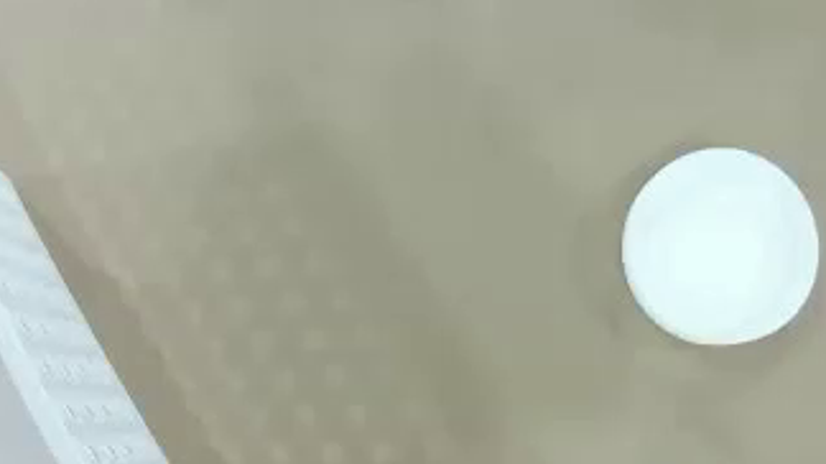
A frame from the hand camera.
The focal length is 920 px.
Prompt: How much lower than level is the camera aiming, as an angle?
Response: 80 degrees.

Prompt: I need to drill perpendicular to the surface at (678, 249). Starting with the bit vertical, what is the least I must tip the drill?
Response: 5 degrees.

